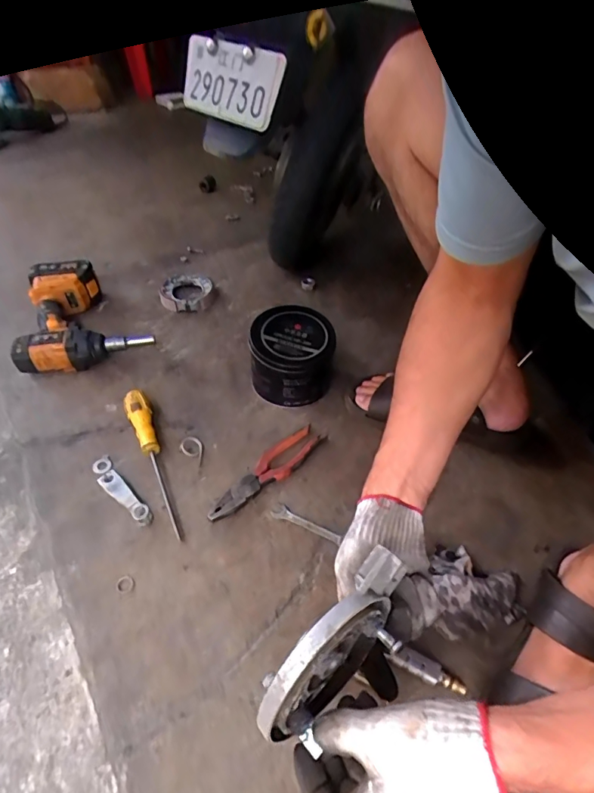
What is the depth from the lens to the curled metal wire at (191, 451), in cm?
61.6
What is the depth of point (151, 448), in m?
0.582
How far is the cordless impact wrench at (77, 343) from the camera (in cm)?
78.8
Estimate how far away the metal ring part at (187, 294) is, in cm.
87.6
